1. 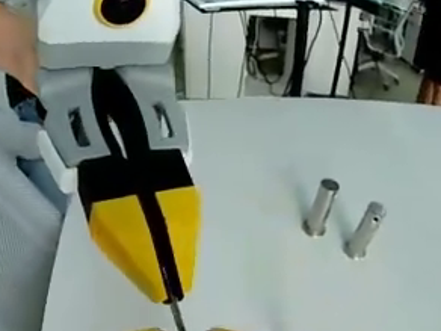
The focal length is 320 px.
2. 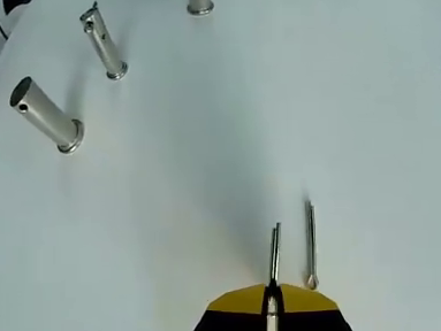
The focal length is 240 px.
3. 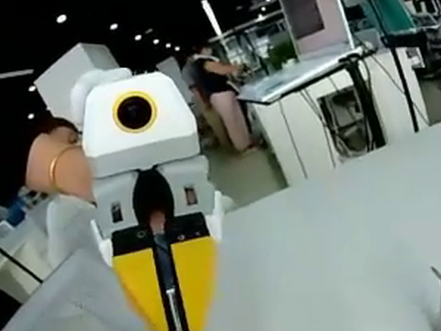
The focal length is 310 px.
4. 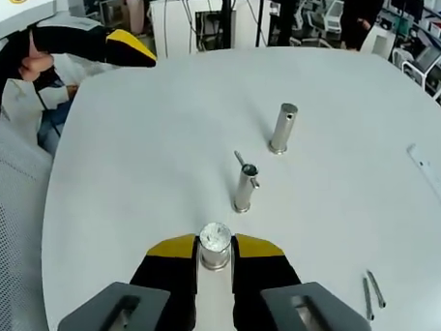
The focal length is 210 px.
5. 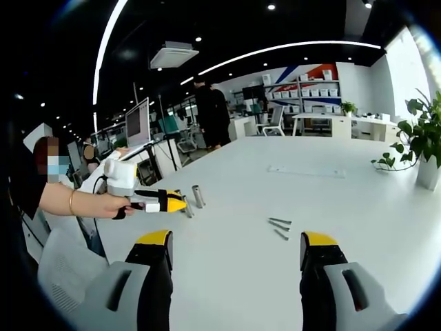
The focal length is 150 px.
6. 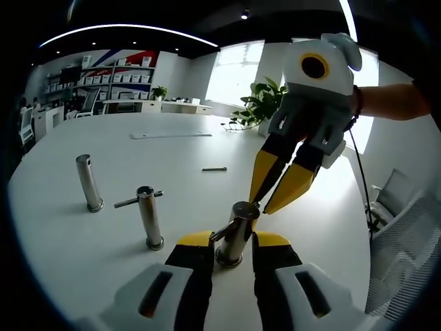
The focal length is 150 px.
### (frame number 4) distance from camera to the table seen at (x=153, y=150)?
About 248 mm.

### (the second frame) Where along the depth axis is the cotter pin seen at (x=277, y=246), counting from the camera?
Roughly 131 mm.

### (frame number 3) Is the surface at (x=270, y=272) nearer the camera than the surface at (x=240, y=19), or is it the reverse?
The surface at (x=270, y=272) is closest.

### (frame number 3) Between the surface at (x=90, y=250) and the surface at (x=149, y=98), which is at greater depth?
That would be the surface at (x=90, y=250).

